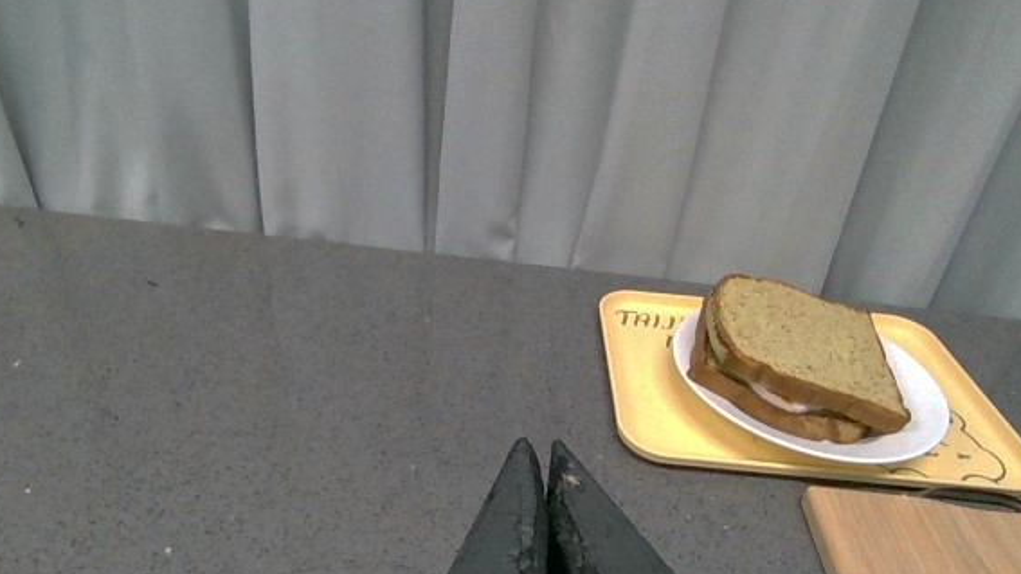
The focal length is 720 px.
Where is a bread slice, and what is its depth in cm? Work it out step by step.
Location: (791, 340)
Endpoints: (708, 314), (894, 378)
Size in pixels = sqrt((894 - 708)^2 + (378 - 314)^2) = 197 px
Actual size ≈ 14.4 cm
Distance from the camera = focal length * actual size / size in pixels = 720 * 14.4 / 197 = 52.6 cm
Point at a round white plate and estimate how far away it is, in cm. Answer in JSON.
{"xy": [922, 394], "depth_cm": 55.1}
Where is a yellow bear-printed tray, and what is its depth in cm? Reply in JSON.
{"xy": [667, 425], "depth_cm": 54.3}
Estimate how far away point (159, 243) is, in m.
0.736
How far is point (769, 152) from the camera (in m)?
0.653
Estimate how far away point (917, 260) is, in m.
0.697
